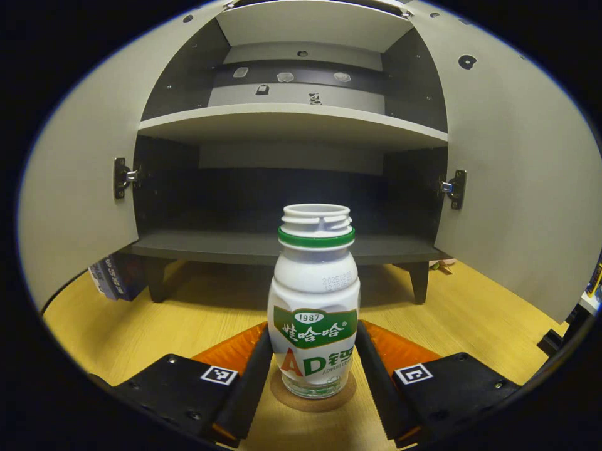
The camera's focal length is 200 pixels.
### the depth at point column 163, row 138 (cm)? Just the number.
25.4

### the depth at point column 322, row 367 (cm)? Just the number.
9.1

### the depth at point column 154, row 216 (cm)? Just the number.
27.6

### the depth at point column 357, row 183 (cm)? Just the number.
46.6

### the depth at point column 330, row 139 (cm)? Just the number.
36.0

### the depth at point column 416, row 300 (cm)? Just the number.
29.1

